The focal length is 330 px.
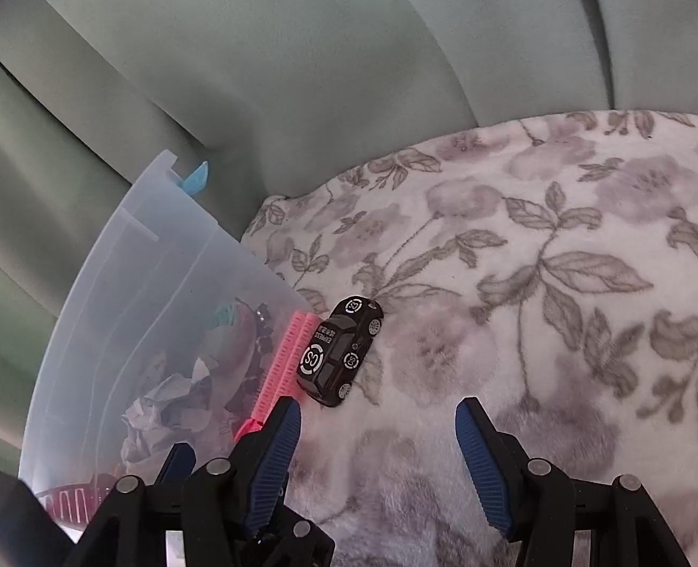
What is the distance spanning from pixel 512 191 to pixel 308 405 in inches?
7.91

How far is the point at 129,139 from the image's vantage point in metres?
0.29

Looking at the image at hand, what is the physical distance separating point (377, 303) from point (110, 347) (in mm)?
167

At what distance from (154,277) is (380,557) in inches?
7.52

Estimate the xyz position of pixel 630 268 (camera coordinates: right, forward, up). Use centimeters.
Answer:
(13.8, 11.9, 1.2)

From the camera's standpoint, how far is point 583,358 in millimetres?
116

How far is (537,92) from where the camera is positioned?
0.18 meters

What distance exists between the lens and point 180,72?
22.8cm

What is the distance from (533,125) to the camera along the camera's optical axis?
20.3 cm

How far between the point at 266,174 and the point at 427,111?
21.6 cm

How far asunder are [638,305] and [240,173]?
0.42 metres

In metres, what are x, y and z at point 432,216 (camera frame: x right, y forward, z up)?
(0.061, 0.236, 0.051)

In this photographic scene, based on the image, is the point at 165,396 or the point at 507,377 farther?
the point at 165,396

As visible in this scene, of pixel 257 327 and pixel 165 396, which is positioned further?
pixel 257 327

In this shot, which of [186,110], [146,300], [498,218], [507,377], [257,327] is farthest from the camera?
[186,110]

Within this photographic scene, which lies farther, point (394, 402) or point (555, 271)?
point (394, 402)

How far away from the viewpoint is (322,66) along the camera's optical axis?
0.734 feet

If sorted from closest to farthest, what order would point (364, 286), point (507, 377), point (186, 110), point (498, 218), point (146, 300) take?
1. point (507, 377)
2. point (146, 300)
3. point (498, 218)
4. point (364, 286)
5. point (186, 110)

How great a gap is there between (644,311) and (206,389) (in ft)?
0.82

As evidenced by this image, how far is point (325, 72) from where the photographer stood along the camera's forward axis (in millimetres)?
229

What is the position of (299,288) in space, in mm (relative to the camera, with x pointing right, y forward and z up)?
(-45, 300, -4)

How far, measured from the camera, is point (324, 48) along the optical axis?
0.21 metres

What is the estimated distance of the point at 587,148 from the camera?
17.1 centimetres
